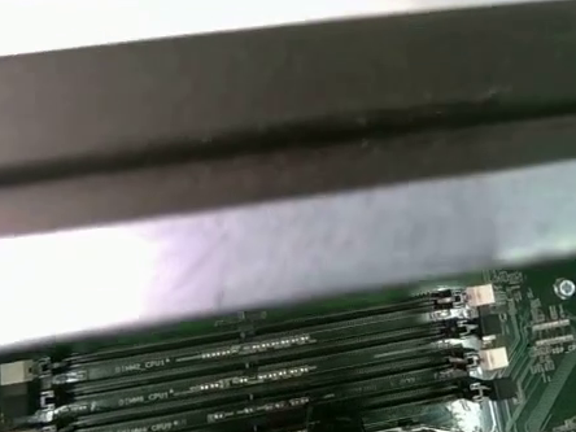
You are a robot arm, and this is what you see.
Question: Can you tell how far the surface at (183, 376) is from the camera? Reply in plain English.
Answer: Around 171 millimetres.

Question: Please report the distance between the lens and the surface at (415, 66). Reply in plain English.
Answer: That's 35 millimetres.

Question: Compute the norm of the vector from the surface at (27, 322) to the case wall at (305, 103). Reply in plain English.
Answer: Somewhere around 22 millimetres.

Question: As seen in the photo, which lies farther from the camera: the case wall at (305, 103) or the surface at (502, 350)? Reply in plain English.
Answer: I think the surface at (502, 350).

